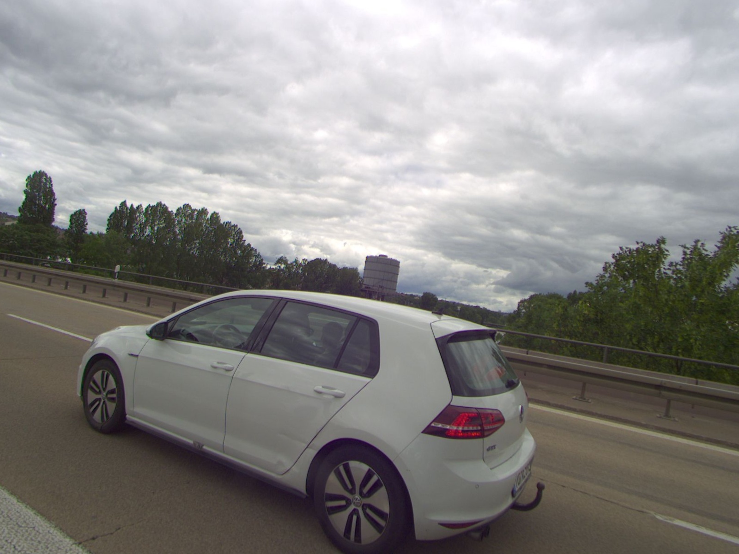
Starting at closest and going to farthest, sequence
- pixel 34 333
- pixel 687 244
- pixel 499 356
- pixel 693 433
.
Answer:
pixel 499 356 < pixel 693 433 < pixel 34 333 < pixel 687 244

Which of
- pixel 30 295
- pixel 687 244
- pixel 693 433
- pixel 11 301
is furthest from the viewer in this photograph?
pixel 30 295

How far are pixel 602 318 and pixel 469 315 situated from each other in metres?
9.28

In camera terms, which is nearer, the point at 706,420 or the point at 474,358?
the point at 474,358

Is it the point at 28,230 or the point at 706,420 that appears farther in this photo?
the point at 28,230

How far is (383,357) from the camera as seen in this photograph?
149 inches

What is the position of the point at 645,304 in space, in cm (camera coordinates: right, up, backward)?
(659, -63, -1103)

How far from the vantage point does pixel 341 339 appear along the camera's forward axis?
2.90 meters

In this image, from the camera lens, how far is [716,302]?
9.68 metres

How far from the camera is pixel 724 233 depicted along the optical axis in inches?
414

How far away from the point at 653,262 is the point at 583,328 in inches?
83.8

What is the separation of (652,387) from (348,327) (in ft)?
23.3

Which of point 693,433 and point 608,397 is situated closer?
point 693,433

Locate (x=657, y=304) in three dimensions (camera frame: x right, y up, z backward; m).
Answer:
(6.99, -0.64, -11.22)

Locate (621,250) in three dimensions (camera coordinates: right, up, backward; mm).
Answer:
(6297, 614, -11538)

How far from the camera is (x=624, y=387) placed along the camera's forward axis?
7.96 meters

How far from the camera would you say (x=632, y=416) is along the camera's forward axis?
770 centimetres

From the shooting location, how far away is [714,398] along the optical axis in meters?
7.38

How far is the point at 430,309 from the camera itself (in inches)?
134

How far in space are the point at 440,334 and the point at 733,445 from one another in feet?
22.0

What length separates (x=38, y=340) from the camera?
7.51 meters

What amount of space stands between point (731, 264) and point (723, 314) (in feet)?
4.25

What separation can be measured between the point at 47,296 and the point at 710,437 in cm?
1815
